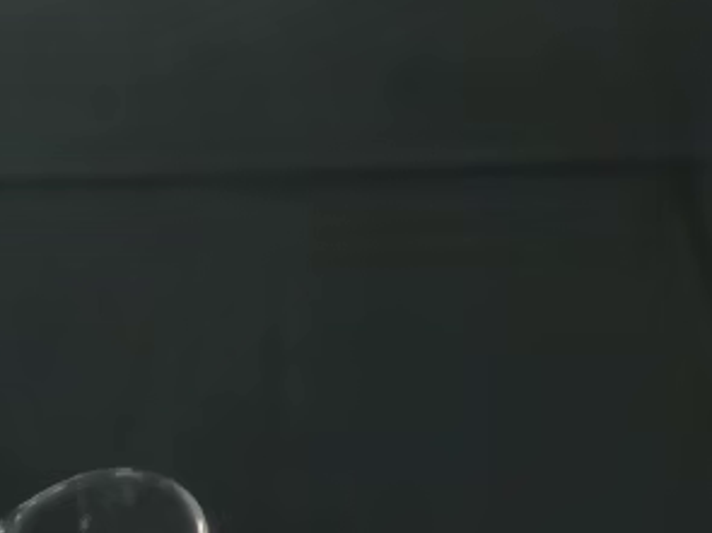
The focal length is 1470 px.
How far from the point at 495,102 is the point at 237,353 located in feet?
0.751

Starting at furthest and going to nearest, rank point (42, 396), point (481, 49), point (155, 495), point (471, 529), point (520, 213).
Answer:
point (481, 49), point (520, 213), point (42, 396), point (471, 529), point (155, 495)

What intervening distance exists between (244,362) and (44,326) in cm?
9.7

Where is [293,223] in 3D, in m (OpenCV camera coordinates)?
(-0.031, -0.022, 0.741)

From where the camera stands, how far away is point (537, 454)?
2.033 ft

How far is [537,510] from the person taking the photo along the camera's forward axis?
59.8 cm

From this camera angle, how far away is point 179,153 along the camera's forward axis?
78.7 cm

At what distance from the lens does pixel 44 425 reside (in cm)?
64.8

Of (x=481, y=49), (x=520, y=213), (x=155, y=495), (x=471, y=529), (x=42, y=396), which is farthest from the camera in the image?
(x=481, y=49)

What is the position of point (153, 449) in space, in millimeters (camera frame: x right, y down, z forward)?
(-85, 78, 634)

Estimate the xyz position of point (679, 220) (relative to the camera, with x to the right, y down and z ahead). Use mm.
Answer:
(162, -23, 727)

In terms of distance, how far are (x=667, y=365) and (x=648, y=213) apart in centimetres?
10.6

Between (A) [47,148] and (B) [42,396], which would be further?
(A) [47,148]

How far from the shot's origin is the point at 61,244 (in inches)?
29.00

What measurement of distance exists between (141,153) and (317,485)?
0.820 feet

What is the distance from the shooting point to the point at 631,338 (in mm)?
667

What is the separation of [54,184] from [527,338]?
0.868ft

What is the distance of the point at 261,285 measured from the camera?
70.7cm

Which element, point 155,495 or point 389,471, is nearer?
point 155,495

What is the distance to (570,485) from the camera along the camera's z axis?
0.606 m

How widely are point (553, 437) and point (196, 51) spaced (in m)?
0.352

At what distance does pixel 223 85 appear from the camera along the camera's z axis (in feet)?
2.728

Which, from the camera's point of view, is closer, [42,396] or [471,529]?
[471,529]
